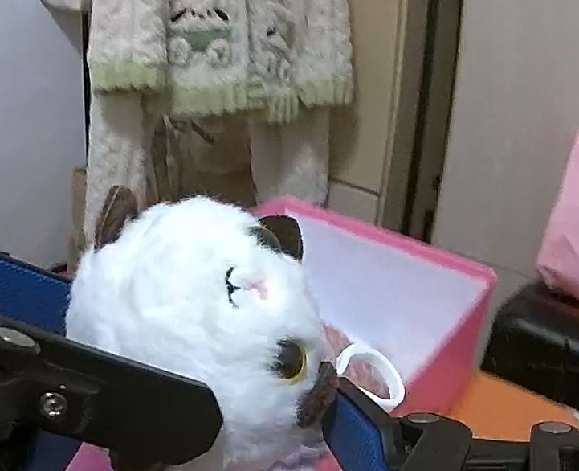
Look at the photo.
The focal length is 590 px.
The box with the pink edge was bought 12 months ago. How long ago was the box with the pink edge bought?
The box with the pink edge was bought 12 months ago.
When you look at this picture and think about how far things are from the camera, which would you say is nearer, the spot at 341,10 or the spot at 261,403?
the spot at 261,403
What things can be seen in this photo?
A fluffy white plush toy, a pink-edged box, black gripper parts, a patterned curtain or cloth, and an orange surface.
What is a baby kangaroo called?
A joey
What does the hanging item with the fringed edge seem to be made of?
Fabric
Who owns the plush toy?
I can't tell who owns the plush toy from the photo.
